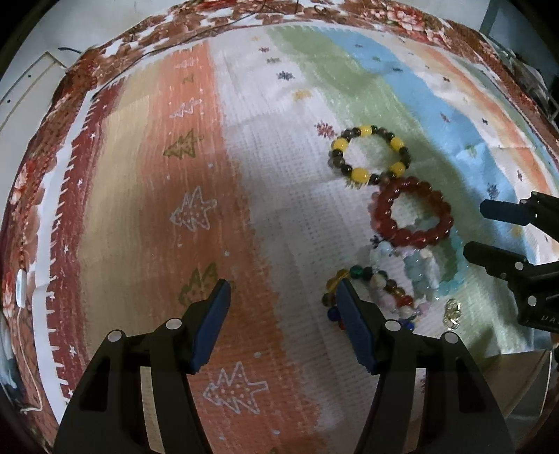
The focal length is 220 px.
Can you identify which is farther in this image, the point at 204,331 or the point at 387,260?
the point at 387,260

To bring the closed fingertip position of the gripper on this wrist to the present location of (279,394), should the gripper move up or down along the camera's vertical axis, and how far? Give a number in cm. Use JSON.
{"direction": "down", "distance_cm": 6.7}

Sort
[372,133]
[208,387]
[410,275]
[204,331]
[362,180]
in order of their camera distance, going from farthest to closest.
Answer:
[372,133], [362,180], [410,275], [208,387], [204,331]

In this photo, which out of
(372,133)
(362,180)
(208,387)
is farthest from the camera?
(372,133)

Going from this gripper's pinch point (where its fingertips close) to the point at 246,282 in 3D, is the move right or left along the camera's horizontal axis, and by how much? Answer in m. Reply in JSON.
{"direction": "left", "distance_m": 0.023}

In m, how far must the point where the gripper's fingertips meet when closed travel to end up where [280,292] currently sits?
0.006

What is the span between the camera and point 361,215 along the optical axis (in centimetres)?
15.3

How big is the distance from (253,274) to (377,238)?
9.3 centimetres

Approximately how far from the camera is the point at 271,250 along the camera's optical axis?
145 mm

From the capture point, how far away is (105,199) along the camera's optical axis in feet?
0.534

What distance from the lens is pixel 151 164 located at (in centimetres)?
17.4

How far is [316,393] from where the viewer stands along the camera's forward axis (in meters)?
0.105

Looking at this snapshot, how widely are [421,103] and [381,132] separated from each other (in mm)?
120

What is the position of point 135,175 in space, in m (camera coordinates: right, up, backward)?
(-0.146, 0.055, -0.171)

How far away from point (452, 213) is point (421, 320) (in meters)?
0.104

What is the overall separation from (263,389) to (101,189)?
0.242 meters

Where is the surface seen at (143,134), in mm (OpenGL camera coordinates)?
(-162, 111, -191)

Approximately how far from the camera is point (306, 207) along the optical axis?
156 millimetres

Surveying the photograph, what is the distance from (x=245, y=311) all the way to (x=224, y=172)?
109 millimetres

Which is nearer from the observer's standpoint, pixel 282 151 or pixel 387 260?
pixel 387 260

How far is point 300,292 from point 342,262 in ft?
0.116

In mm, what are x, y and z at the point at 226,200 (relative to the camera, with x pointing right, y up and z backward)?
(-43, 23, -158)

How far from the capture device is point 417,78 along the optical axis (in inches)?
9.49

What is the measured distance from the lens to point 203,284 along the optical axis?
135mm

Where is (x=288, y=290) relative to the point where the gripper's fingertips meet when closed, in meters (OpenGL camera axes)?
(0.003, -0.004, -0.004)

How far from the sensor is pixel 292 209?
0.156m

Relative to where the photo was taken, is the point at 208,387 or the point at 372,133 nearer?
the point at 208,387
